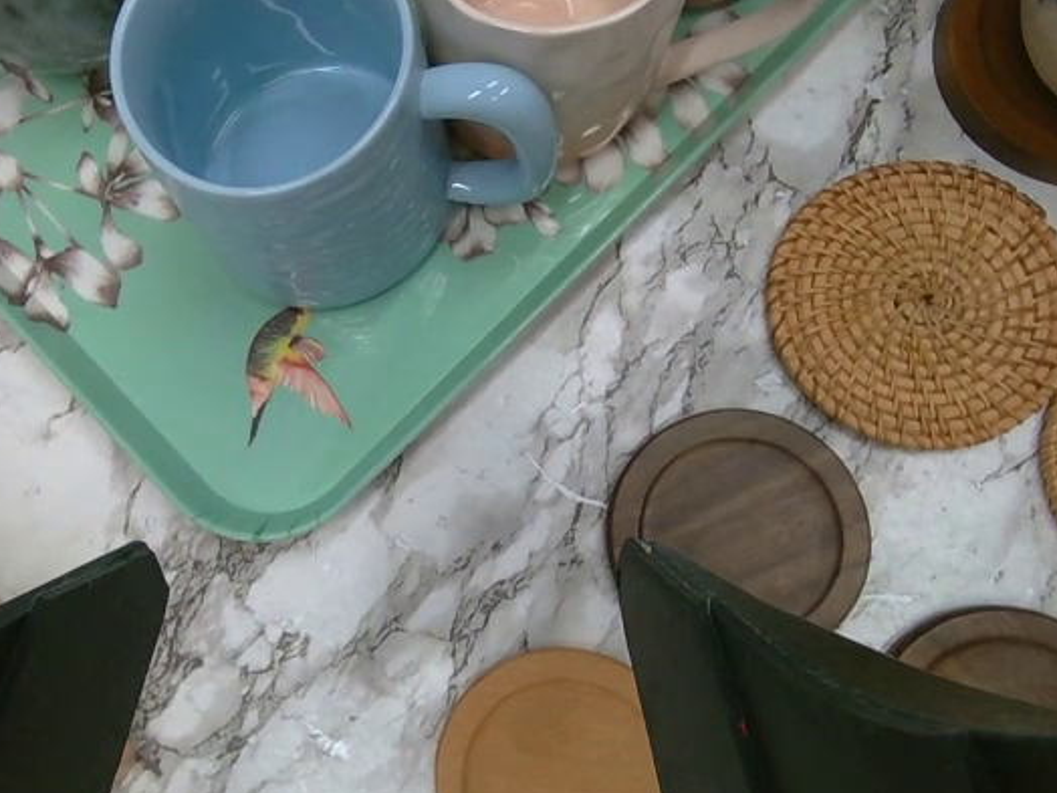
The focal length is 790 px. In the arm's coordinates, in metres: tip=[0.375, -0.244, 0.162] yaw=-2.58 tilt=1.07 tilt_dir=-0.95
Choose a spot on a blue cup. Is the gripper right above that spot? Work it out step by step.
Blue cup: pixel (279, 97)
Spot straight below the gripper: (448, 585)
Gap right in the picture ≈ -0.061 m
Gap up in the picture ≈ 0.186 m
Picture right, in the arm's axes = (cos(yaw), sin(yaw)) = (cos(-2.58), sin(-2.58)) = (-0.846, -0.533)
Picture up, in the arm's axes = (-sin(yaw), cos(yaw)) = (0.533, -0.846)
Move = gap right × picture right + gap up × picture up = -0.061 × (-0.846, -0.533) + 0.186 × (0.533, -0.846) = (0.151, -0.125) m
New position = tip + move = (0.375, -0.244) + (0.151, -0.125) = (0.526, -0.369) m
Length of the move = √(0.151² + (-0.125)²) = 0.196 m
Lined up (within 0.02 m)? 0.196 ≥ 0.02, so no
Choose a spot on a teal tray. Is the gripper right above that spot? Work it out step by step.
Teal tray: pixel (13, 166)
Spot straight below the gripper: (448, 585)
Gap right in the picture ≈ -0.179 m
Gap up in the picture ≈ 0.175 m
Picture right, in the arm's axes = (cos(yaw), sin(yaw)) = (cos(-2.58), sin(-2.58)) = (-0.846, -0.533)
Picture up, in the arm's axes = (-sin(yaw), cos(yaw)) = (0.533, -0.846)
Move = gap right × picture right + gap up × picture up = -0.179 × (-0.846, -0.533) + 0.175 × (0.533, -0.846) = (0.245, -0.053) m
New position = tip + move = (0.375, -0.244) + (0.245, -0.053) = (0.620, -0.297) m
Length of the move = √(0.245² + (-0.053)²) = 0.251 m
Lined up (within 0.02 m)? 0.251 ≥ 0.02, so no
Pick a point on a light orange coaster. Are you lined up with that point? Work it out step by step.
Light orange coaster: pixel (547, 777)
Spot straight below the gripper: (448, 585)
Gap right in the picture ≈ 0.034 m
Gap up in the picture ≈ -0.066 m
Picture right, in the arm's axes = (cos(yaw), sin(yaw)) = (cos(-2.58), sin(-2.58)) = (-0.846, -0.533)
Picture up, in the arm's axes = (-sin(yaw), cos(yaw)) = (0.533, -0.846)
Move = gap right × picture right + gap up × picture up = 0.034 × (-0.846, -0.533) + (-0.066) × (0.533, -0.846) = (-0.064, 0.038) m
New position = tip + move = (0.375, -0.244) + (-0.064, 0.038) = (0.311, -0.206) m
Length of the move = √((-0.064)² + 0.038²) = 0.074 m
Lined up (within 0.02 m)? 0.074 ≥ 0.02, so no
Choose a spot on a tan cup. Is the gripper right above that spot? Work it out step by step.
Tan cup: pixel (588, 35)
Spot straight below the gripper: (448, 585)
Gap right in the picture ≈ 0.049 m
Gap up in the picture ≈ 0.147 m
Picture right, in the arm's axes = (cos(yaw), sin(yaw)) = (cos(-2.58), sin(-2.58)) = (-0.846, -0.533)
Picture up, in the arm's axes = (-sin(yaw), cos(yaw)) = (0.533, -0.846)
Move = gap right × picture right + gap up × picture up = 0.049 × (-0.846, -0.533) + 0.147 × (0.533, -0.846) = (0.037, -0.150) m
New position = tip + move = (0.375, -0.244) + (0.037, -0.150) = (0.412, -0.394) m
Length of the move = √(0.037² + (-0.150)²) = 0.154 m
Lined up (within 0.02 m)? 0.154 ≥ 0.02, so no
